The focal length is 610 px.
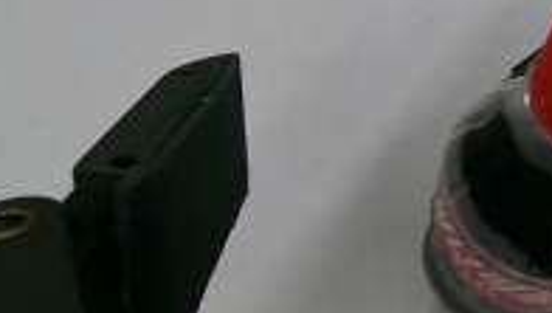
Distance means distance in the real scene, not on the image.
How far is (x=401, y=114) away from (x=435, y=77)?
1.20 inches

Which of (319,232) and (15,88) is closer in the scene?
(319,232)

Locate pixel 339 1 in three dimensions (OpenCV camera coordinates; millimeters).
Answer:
(37, -91, 352)

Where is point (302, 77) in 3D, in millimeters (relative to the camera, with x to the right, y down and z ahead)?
(15, -42, 330)

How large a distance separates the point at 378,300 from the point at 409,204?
0.157 feet

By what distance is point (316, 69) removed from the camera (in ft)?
1.090

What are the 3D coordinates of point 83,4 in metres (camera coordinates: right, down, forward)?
(-0.106, -0.086, 0.364)

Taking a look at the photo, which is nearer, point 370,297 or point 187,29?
point 370,297

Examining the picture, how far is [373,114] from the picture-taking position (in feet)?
1.038

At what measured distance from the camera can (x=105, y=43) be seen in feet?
1.149

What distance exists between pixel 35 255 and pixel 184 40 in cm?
29.0

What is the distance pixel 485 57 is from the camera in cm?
32.5

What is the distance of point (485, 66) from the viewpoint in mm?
322

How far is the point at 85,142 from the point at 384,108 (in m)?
0.148

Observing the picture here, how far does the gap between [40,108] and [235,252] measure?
127mm

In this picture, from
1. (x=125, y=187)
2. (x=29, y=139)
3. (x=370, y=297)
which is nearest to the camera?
(x=125, y=187)

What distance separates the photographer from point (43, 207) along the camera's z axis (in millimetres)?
76

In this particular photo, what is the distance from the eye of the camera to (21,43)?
1.161 ft

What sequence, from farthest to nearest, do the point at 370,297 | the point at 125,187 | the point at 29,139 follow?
1. the point at 29,139
2. the point at 370,297
3. the point at 125,187

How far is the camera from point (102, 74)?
1.118 ft

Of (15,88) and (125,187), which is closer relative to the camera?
(125,187)

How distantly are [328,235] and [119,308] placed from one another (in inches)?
8.41

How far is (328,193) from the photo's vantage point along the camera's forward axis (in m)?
0.299
